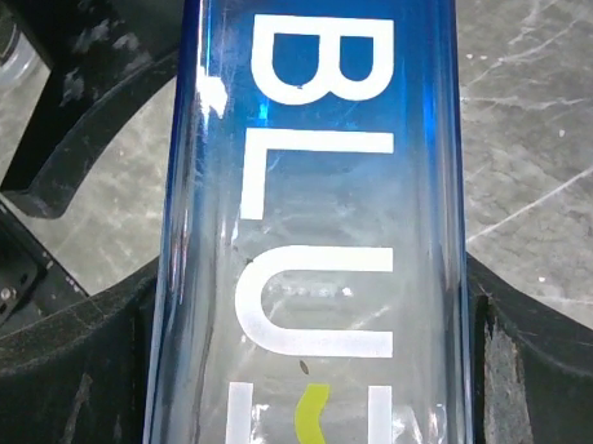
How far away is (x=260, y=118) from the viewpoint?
0.110m

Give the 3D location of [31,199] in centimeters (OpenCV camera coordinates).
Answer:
(-7.7, -0.7, 17.0)

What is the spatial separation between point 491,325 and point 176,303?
55 mm

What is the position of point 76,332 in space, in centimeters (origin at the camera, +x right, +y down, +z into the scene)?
(-3.3, 1.6, 8.9)

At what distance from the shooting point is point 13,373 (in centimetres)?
6.7

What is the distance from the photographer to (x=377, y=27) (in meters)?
0.113

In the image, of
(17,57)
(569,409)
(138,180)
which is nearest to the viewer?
(569,409)

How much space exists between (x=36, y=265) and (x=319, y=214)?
510mm

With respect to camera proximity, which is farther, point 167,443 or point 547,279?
point 547,279

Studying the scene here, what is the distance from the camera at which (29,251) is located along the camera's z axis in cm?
55.9

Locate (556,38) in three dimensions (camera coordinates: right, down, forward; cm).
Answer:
(19.8, -14.0, 40.3)

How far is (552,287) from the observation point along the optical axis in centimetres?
38.5

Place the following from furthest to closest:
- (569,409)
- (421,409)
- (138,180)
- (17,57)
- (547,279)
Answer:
(17,57) > (138,180) > (547,279) > (421,409) > (569,409)

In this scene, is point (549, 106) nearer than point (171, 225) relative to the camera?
No

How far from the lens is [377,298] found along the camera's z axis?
101mm

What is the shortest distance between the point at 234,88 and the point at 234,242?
0.102 ft

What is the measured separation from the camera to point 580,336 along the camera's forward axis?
8.0 centimetres

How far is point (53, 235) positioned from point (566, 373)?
22.02 inches

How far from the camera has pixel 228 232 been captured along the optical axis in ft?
0.346

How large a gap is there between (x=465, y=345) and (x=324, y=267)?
29 mm

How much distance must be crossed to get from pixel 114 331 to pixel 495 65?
399 mm

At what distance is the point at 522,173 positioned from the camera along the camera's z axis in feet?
1.317
